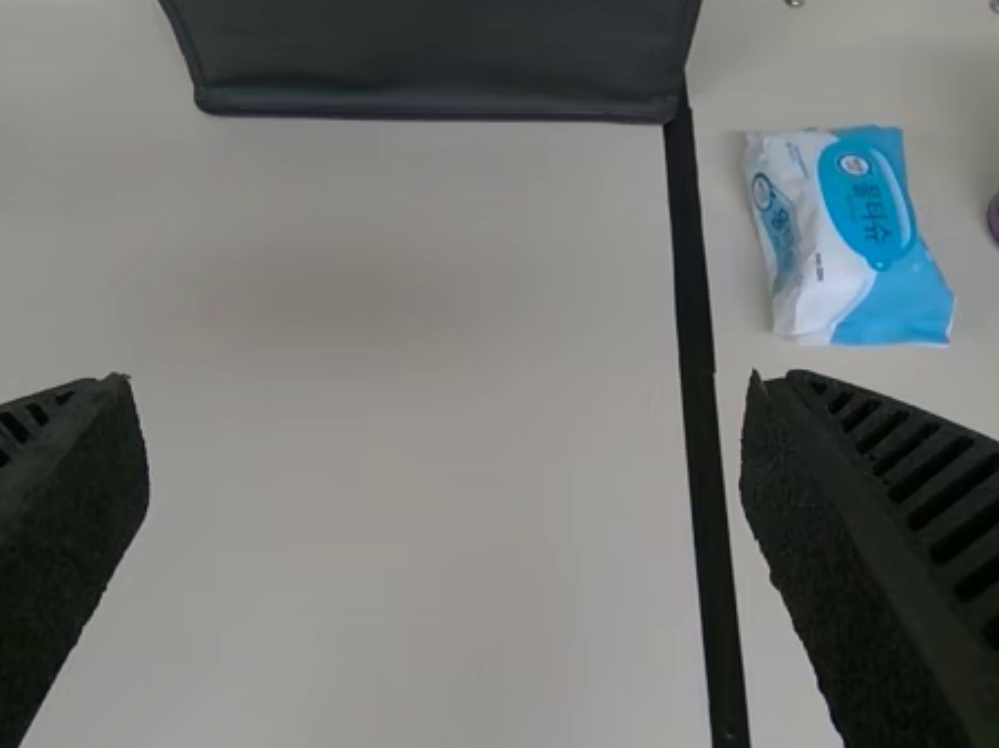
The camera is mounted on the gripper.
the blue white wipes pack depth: 0.439 meters
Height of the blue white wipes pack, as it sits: 0.057 meters
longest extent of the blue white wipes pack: 0.117 meters
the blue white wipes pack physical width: 0.077 meters
